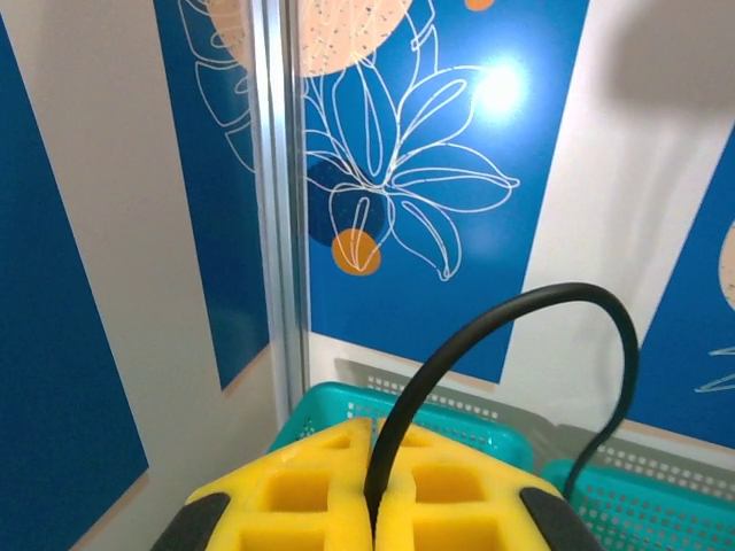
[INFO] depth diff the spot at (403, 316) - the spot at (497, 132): 133 mm.
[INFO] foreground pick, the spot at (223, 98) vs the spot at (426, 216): The spot at (223, 98).
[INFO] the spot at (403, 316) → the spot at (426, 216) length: 132 mm.
